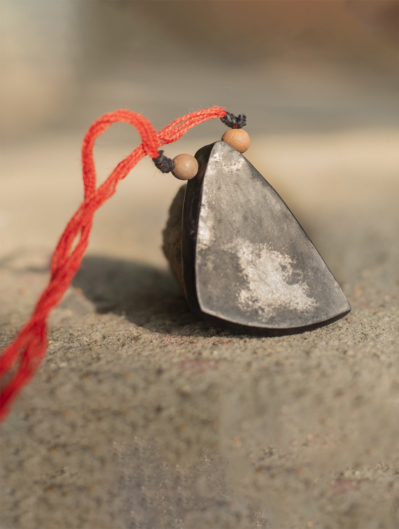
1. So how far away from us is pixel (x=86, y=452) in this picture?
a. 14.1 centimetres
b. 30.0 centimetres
a.
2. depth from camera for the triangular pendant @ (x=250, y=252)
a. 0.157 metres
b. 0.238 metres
a.
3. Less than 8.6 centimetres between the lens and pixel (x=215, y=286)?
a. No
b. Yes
a.
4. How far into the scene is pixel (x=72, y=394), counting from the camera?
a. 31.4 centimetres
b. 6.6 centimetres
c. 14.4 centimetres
c.
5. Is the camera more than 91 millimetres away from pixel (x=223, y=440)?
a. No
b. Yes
b.
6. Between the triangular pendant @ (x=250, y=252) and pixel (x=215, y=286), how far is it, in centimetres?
1.2 centimetres
